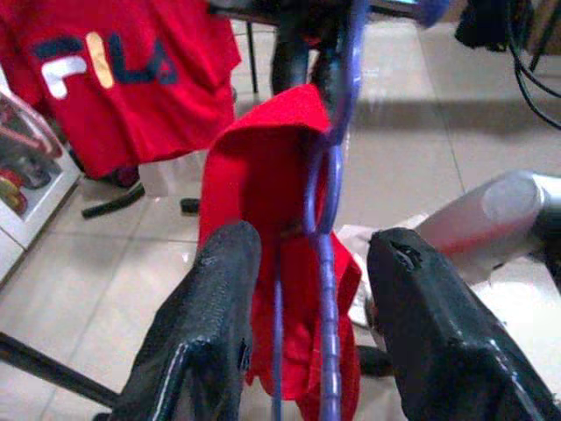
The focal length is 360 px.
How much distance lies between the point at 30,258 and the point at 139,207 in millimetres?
351

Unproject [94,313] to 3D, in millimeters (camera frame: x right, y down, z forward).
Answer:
(-520, 274, 973)

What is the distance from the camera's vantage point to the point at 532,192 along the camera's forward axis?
0.952 feet

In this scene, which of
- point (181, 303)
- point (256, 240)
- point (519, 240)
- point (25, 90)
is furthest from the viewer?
point (25, 90)

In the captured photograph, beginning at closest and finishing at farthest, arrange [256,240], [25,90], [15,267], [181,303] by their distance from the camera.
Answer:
[181,303]
[256,240]
[25,90]
[15,267]

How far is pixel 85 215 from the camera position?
3.886ft

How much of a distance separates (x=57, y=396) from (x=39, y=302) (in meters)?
0.277

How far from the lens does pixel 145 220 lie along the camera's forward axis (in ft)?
3.845

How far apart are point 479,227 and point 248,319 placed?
31.4 centimetres

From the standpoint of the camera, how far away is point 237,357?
0.067 m

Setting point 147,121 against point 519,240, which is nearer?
point 519,240

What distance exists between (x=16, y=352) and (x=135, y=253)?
71.0 cm

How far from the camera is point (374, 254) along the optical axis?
3.78 inches

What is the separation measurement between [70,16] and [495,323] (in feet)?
2.263

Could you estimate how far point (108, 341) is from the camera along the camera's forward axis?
0.923 meters

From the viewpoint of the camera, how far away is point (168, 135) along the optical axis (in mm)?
741

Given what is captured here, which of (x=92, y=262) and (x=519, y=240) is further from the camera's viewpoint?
(x=92, y=262)

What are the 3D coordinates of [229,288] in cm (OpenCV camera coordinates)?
(-1.0, 1.4, 6.8)

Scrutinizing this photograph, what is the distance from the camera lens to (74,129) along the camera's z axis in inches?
24.63

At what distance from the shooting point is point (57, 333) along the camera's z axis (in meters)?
0.940

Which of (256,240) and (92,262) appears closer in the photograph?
(256,240)

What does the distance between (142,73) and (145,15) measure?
0.315ft

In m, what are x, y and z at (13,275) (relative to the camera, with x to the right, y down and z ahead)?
(-0.802, 0.184, 1.050)
